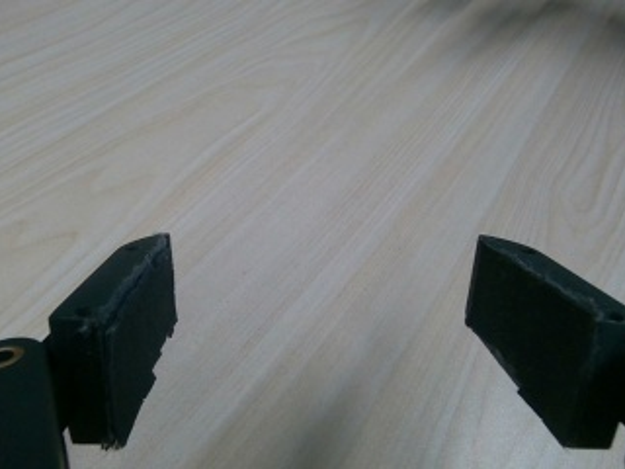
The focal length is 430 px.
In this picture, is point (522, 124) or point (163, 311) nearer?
point (163, 311)

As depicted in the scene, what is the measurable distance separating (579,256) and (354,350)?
109 millimetres

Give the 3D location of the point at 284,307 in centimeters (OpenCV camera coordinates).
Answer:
(-1.1, 2.7, 15.8)

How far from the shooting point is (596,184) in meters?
0.215

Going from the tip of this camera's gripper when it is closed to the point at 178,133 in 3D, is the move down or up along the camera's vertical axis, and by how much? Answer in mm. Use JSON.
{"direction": "up", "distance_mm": 58}

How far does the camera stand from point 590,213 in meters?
0.202

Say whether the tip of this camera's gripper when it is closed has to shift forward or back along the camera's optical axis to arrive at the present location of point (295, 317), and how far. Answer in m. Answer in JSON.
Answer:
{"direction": "forward", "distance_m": 0.042}

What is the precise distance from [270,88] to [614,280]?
188 millimetres

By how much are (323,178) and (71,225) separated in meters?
0.111

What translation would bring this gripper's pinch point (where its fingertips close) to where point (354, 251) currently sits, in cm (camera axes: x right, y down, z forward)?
(1.5, -0.1, 6.3)

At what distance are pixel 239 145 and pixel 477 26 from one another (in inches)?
8.11

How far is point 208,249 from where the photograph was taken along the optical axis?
17.0 centimetres

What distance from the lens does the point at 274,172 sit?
19.9cm

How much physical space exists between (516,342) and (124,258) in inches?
3.08

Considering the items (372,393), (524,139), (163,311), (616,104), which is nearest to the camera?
(163,311)

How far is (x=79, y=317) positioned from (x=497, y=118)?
0.237 metres

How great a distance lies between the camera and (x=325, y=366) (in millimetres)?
146

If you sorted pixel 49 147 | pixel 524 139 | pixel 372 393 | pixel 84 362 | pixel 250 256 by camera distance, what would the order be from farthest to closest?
pixel 524 139, pixel 49 147, pixel 250 256, pixel 372 393, pixel 84 362

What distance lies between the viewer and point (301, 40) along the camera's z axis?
10.73 inches

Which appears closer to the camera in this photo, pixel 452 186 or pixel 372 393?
pixel 372 393

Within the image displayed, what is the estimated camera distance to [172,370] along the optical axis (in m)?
0.139

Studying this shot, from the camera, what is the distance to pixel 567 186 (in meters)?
0.212

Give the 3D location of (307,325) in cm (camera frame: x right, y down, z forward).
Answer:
(-0.2, 3.3, 15.4)

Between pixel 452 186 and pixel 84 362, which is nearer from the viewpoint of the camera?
pixel 84 362

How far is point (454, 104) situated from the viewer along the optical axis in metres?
0.245

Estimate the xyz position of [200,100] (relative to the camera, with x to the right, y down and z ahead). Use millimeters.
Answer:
(-61, -73, 226)

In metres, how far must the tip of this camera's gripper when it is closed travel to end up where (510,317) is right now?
0.047
